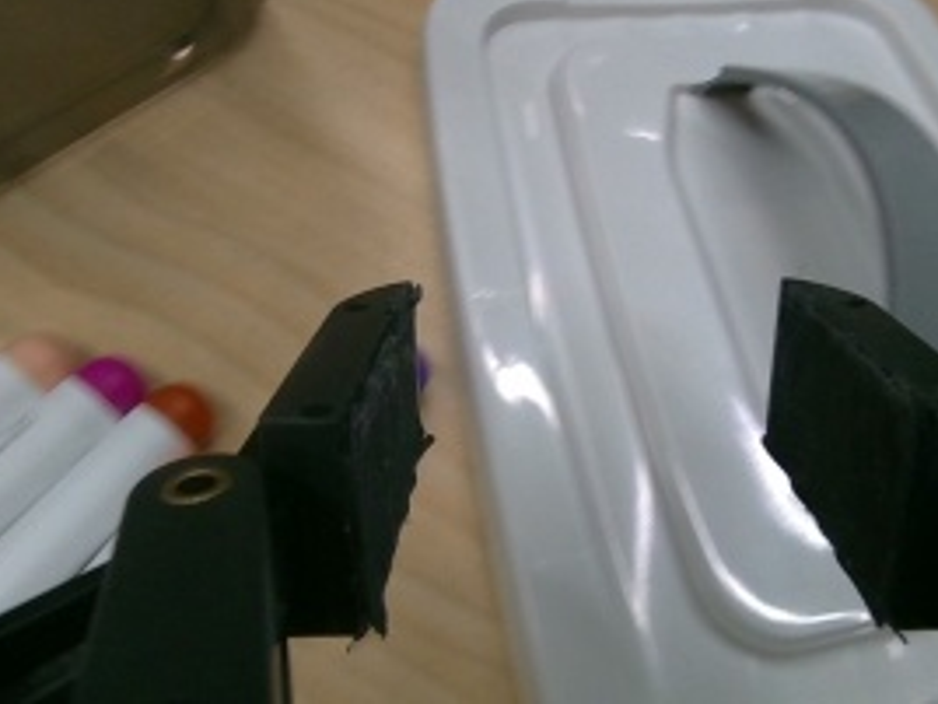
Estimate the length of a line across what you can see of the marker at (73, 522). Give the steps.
True span ≈ 1.5 cm
Opposite edges: (45, 493), (98, 549)
Apparent span = √((98 − 45)² + (549 − 493)²) = 77 px
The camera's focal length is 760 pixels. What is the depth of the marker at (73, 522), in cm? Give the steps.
Distance = focal length × true span ÷ apparent span = 760 × 1.5 ÷ 77 = 14.8 cm
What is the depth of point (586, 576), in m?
0.15
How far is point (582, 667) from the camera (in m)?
0.14
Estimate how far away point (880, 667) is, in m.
0.15
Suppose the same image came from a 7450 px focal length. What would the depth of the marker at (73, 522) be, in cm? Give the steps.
Distance = focal length × true span ÷ apparent span = 7450 × 1.5 ÷ 77 = 145.1 cm
